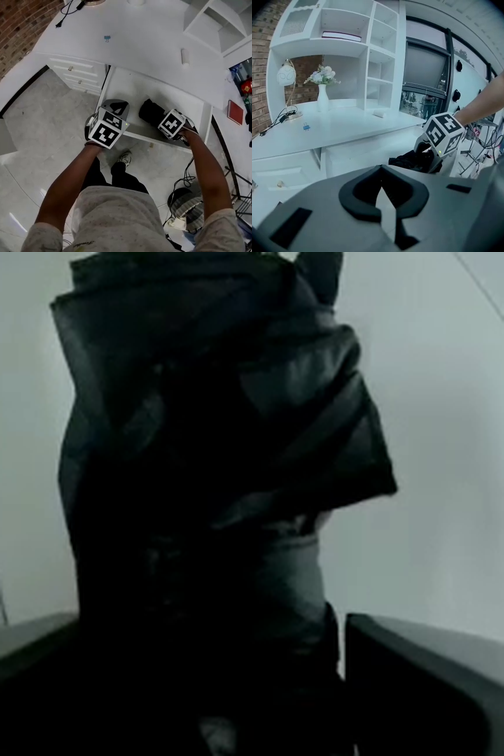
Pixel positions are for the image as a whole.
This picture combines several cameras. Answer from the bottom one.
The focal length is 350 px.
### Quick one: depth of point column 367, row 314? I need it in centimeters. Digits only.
15.6

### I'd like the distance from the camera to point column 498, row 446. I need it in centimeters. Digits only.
14.8

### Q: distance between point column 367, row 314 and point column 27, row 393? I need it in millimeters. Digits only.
178

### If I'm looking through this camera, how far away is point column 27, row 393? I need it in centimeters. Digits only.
15.1

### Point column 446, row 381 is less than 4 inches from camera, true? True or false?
false

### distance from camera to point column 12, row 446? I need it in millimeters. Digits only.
149

